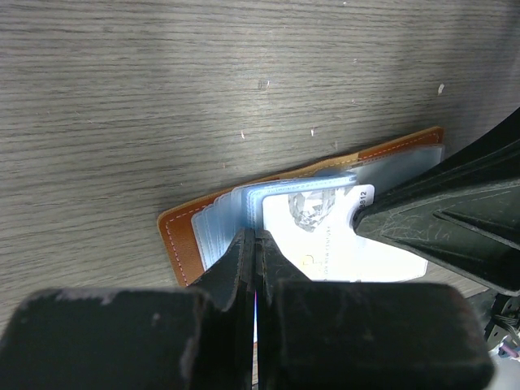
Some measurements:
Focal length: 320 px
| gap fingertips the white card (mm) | 28 |
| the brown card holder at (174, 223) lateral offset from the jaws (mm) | left: 34 |
